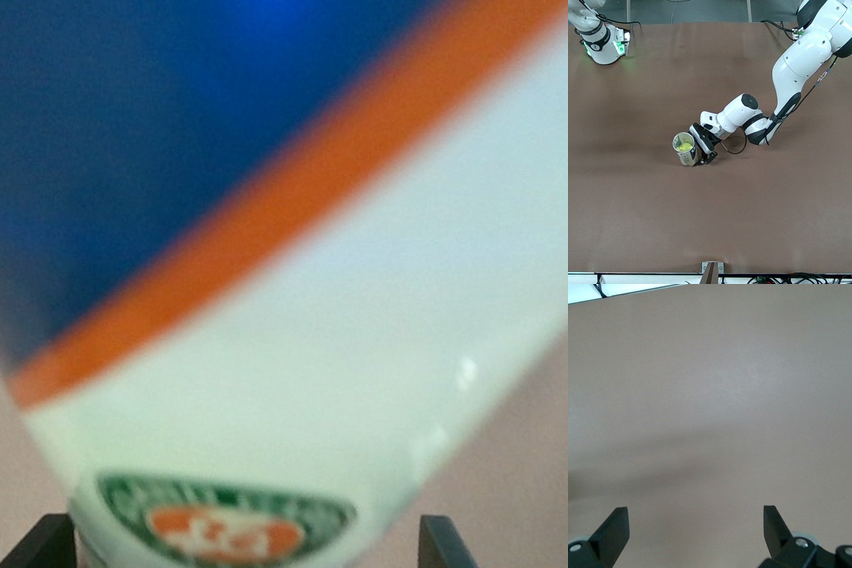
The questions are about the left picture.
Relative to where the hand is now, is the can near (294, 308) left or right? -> I'd say right.
